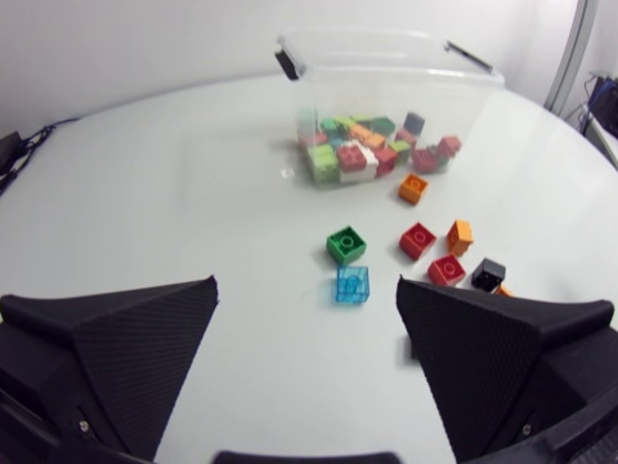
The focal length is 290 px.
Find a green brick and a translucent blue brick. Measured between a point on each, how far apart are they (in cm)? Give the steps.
Green brick: pixel (345, 244), depth ≈ 32.1 cm
Translucent blue brick: pixel (353, 275), depth ≈ 28.6 cm
Offset across the image ≈ 2.8 cm
Depth offset = 32.1 − 28.6 = 3.5 cm
Distance = √(offset across the image² + depth offset²) = √(2.8² + 3.5²) = 4.5 cm
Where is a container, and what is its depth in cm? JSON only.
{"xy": [393, 88], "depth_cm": 28.4}
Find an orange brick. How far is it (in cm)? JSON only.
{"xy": [411, 191], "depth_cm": 37.2}
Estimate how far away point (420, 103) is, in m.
0.308
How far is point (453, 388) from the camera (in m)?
0.063
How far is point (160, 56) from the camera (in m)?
0.548
